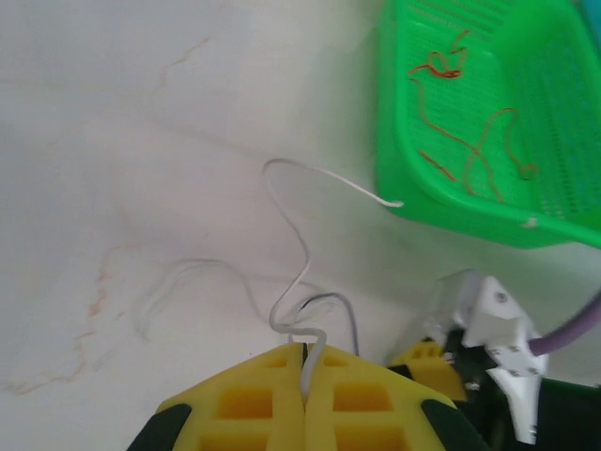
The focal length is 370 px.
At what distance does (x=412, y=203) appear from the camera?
0.32m

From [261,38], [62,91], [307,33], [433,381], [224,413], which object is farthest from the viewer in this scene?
[307,33]

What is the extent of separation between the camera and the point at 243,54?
1.249 ft

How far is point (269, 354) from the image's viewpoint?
84 mm

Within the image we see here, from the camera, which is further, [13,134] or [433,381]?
[13,134]

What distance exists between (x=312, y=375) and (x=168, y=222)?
0.24m

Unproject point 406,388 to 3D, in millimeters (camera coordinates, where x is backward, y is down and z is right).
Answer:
(-68, 30, 20)

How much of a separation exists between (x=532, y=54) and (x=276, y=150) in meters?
0.38

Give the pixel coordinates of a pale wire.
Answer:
[302, 246]

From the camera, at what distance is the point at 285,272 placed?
0.30m

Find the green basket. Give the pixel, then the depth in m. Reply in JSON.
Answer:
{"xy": [423, 179], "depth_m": 0.260}

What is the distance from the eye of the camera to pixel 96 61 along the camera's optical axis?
0.32 m

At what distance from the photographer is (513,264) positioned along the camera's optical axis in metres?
0.38

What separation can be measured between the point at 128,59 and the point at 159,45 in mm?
35

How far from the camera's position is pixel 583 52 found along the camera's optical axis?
0.42 m

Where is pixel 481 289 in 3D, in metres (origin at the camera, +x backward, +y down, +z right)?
(-0.189, 0.033, 0.093)

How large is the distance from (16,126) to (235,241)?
188mm

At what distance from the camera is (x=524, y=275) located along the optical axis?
0.38m

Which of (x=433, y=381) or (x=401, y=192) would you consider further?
(x=401, y=192)
